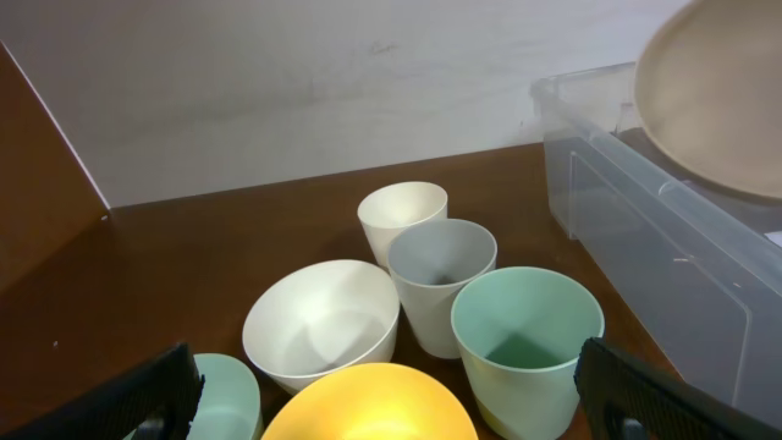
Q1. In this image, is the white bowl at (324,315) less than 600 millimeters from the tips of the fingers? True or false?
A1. True.

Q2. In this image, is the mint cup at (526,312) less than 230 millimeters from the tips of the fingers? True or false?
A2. True.

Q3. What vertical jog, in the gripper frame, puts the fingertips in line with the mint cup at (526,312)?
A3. Down by 92 millimeters.

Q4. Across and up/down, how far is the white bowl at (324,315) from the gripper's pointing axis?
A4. Left by 61 millimeters and down by 161 millimeters.

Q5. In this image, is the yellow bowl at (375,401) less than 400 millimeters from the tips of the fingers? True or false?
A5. True.

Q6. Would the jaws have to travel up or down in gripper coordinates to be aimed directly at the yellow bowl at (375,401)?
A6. Down.

